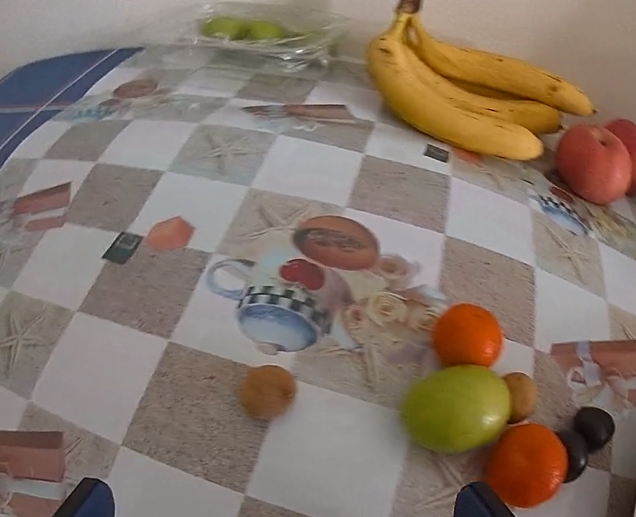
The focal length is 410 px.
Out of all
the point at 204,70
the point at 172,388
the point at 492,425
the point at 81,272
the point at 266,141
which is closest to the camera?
the point at 492,425

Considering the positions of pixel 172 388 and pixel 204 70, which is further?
pixel 204 70

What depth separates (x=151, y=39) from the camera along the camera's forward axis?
37.6 centimetres

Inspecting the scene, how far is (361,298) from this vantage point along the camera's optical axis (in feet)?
0.740

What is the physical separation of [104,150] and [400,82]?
245 millimetres

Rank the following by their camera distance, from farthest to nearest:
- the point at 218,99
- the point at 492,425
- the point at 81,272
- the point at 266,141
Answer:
the point at 218,99 → the point at 266,141 → the point at 81,272 → the point at 492,425

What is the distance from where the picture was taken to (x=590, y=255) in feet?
0.872

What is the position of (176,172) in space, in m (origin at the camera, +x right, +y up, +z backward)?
(-0.100, 0.066, -0.283)

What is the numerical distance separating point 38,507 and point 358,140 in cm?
32.1

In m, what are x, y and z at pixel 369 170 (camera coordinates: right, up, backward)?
(0.037, 0.064, -0.292)

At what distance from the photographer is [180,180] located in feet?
0.912

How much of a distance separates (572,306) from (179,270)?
0.249 m

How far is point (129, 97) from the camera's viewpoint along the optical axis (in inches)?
14.38

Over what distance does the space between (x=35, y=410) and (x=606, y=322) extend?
0.357 meters

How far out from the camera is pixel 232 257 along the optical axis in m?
0.239

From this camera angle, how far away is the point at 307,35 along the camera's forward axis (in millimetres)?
357

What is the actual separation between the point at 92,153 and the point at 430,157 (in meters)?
0.267

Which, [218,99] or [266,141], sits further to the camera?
[218,99]

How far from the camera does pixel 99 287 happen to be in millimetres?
222

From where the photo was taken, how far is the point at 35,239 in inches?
9.65

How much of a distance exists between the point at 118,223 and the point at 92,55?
38.7cm

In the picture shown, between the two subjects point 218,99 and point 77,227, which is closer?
point 77,227

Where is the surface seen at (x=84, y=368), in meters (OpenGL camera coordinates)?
(-0.125, -0.054, -0.188)
